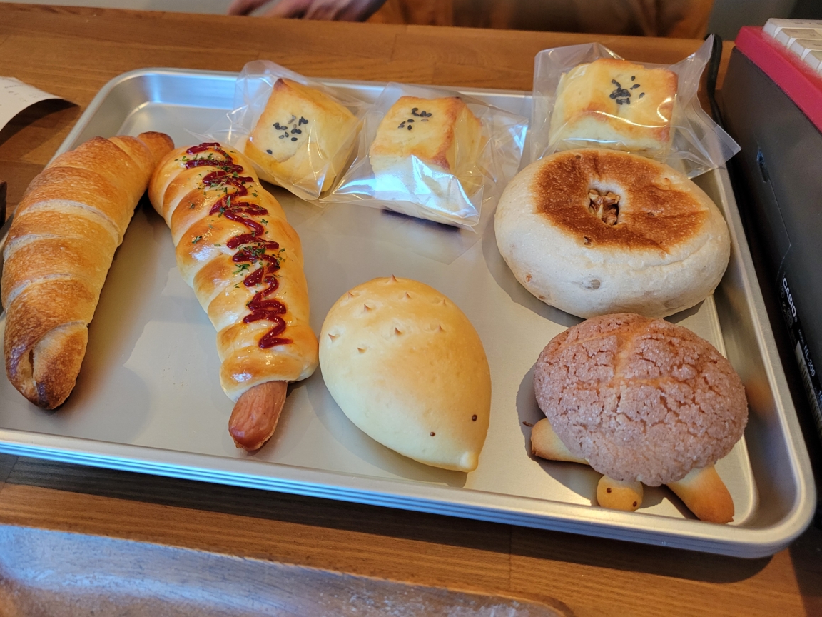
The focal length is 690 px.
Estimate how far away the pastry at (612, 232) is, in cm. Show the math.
Edge pixels: (495, 232), (729, 232)
Actual size ≈ 9.6 cm
Size in the image = 729 − 495 = 234 px
Distance from the camera = focal length × actual size / size in the image = 690 × 9.6 / 234 = 28.3 cm
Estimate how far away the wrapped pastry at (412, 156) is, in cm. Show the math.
Edge pixels: (323, 200), (527, 122)
Actual size ≈ 10.2 cm
Size in the image = √((527 − 323)² + (200 − 122)²) = 218 px
Distance from the camera = focal length × actual size / size in the image = 690 × 10.2 / 218 = 32.3 cm
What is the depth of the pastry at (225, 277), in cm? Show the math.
Edge pixels: (171, 150), (268, 438)
Actual size ≈ 12.3 cm
Size in the image = √((268 − 171)² + (438 − 150)²) = 304 px
Distance from the camera = focal length × actual size / size in the image = 690 × 12.3 / 304 = 27.9 cm
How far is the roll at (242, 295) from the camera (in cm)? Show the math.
Edge pixels: (174, 149), (271, 434)
Actual size ≈ 12.2 cm
Size in the image = √((271 − 174)² + (434 − 149)²) = 301 px
Distance from the camera = focal length × actual size / size in the image = 690 × 12.2 / 301 = 28.0 cm
